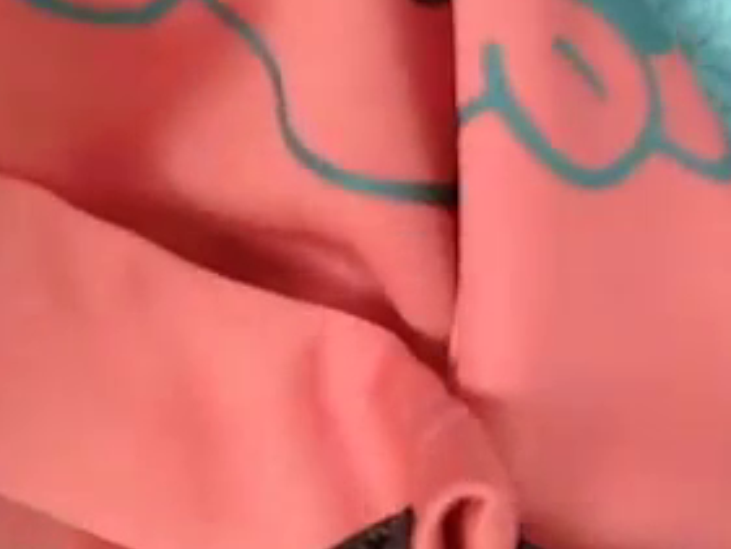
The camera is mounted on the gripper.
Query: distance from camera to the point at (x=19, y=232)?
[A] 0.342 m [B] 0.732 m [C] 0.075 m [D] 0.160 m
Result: D
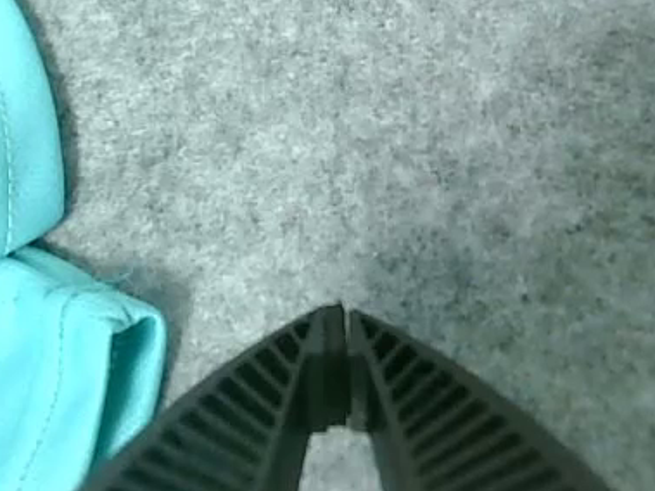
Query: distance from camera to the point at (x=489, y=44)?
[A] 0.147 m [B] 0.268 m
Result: A
